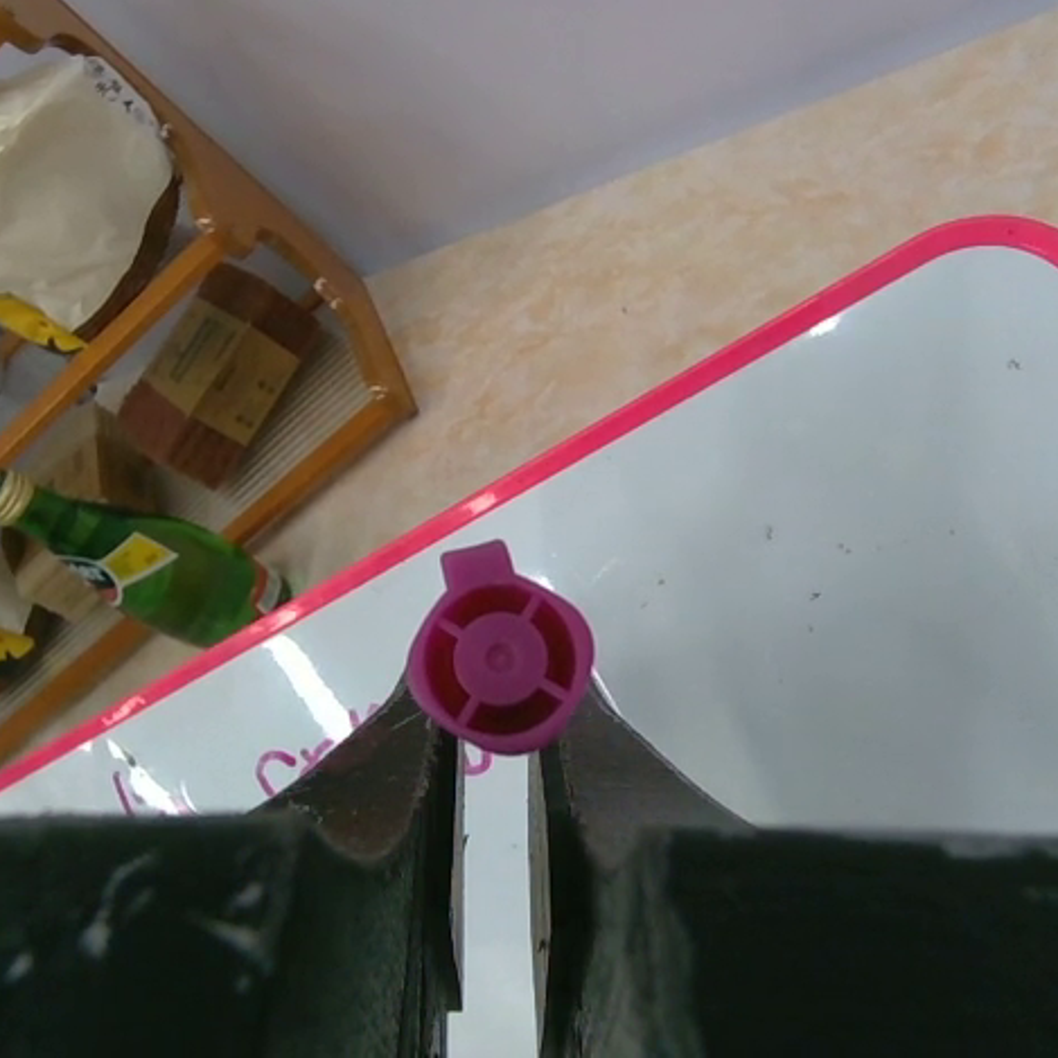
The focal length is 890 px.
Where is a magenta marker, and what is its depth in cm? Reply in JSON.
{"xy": [501, 653], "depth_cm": 9.2}
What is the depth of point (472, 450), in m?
0.541
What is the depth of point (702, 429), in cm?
19.5
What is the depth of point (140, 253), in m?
0.523
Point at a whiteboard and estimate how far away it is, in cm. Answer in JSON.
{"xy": [907, 567], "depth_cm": 18.7}
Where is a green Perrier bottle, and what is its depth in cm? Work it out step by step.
Pixel: (165, 571)
Edges: (107, 599), (149, 514)
Size in pixels = √((149 - 107)² + (599 - 514)²) = 95 px
True size ≈ 5.2 cm
Distance = focal length · true size / size in pixels = 890 · 5.2 / 95 = 48.7 cm
